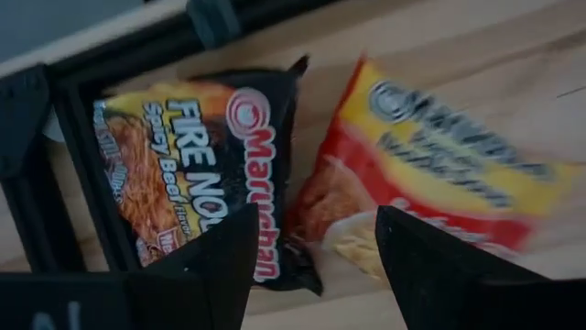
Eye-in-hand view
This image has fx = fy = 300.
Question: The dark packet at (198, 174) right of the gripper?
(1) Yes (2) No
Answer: 2

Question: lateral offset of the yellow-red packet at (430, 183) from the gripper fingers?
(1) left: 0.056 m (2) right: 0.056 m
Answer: 2

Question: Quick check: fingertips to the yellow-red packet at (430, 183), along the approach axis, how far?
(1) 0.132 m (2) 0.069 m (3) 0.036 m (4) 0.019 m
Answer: 3

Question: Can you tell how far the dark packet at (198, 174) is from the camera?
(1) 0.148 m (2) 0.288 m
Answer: 1

